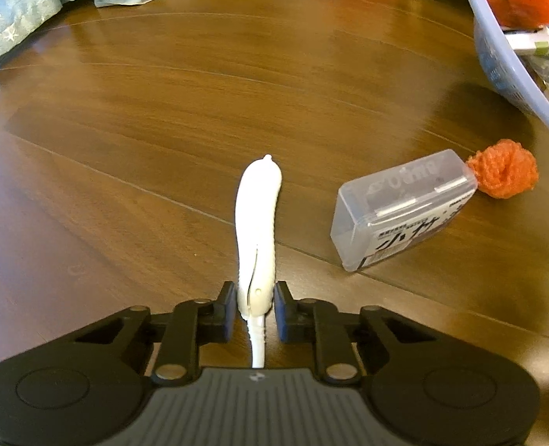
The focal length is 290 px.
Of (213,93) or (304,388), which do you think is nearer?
(304,388)

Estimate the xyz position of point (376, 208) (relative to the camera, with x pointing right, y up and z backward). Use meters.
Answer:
(0.047, 0.007, -0.129)

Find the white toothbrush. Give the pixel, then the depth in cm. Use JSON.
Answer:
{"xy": [258, 219], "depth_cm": 16.5}

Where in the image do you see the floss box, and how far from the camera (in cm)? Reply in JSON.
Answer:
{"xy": [401, 219], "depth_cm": 12.9}

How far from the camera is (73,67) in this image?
0.30m

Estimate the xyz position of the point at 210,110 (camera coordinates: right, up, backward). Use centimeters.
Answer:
(-5.6, 9.9, -23.9)

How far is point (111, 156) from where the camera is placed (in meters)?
0.22

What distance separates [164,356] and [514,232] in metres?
0.26

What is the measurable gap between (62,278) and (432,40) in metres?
0.50

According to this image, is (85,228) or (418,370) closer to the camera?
(418,370)

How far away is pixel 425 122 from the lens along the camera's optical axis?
233 millimetres

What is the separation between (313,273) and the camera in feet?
0.58

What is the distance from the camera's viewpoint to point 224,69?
0.27 metres

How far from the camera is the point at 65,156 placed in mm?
226

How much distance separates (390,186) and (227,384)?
11.3 cm

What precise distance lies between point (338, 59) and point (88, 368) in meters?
0.32

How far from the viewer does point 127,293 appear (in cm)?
17.2

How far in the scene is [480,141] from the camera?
22.7 centimetres

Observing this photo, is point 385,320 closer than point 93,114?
Yes
